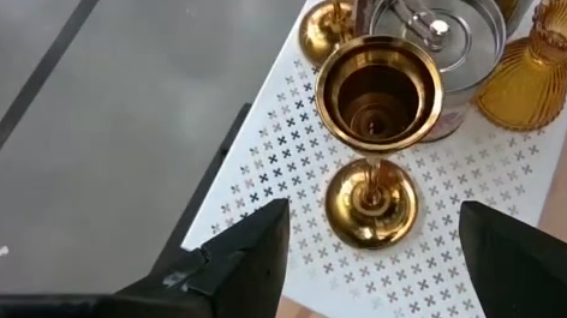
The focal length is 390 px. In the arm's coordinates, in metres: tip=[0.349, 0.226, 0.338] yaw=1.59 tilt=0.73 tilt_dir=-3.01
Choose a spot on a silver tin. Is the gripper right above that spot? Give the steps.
Silver tin: at (440, 12)
Going straight down, the gripper lands at: (383, 276)
Offset right in the image ≈ 0.040 m
Offset up in the image ≈ 0.139 m
Image right, in the arm's axes = (cos(yaw), sin(yaw)) = (cos(1.59), sin(1.59)) = (-0.019, 1.000)
Image up, in the arm's axes = (-sin(yaw), cos(yaw)) = (-1.000, -0.019)
Move = offset right * image right + offset up * image up = 0.040 * (-0.019, 1.000) + 0.139 * (-1.000, -0.019) = (-0.140, 0.037) m
New position = tip + move = (0.349, 0.226) + (-0.140, 0.037) = (0.209, 0.263) m
Distance to move = sqrt((-0.140)^2 + 0.037^2) = 0.145 m
Lined up (within 0.02 m)? 0.145 >= 0.02, so no
